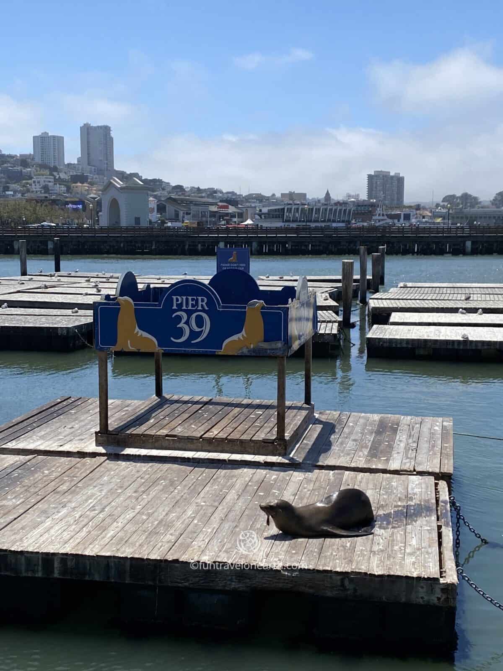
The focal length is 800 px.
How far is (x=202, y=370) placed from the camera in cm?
1769

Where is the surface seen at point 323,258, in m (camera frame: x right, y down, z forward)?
(6.02, -6.37, 66.75)

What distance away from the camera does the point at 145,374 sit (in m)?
17.2

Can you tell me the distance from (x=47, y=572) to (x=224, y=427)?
9.88 ft

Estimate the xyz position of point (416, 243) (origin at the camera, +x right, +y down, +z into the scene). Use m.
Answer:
(14.41, -8.07, 70.06)

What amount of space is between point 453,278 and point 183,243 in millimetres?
29288

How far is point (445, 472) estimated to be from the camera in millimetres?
7773

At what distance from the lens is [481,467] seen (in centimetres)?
1029

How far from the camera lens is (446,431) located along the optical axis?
9.23 metres

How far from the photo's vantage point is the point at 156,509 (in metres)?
6.80

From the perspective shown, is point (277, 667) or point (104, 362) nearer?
point (277, 667)

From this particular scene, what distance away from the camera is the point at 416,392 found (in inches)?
591

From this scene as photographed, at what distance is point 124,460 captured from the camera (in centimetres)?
814

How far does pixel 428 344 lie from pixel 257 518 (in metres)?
12.2

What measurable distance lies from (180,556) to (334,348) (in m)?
13.7

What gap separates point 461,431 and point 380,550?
6.50m

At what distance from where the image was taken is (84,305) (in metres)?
24.1

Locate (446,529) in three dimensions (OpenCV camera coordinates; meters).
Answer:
(1.56, 1.55, 6.41)

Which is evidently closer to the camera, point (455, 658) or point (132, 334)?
point (455, 658)

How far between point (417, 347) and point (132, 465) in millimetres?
11410

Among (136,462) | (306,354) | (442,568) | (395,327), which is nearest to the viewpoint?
(442,568)

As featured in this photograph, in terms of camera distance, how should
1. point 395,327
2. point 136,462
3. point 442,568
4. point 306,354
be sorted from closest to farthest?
point 442,568, point 136,462, point 306,354, point 395,327
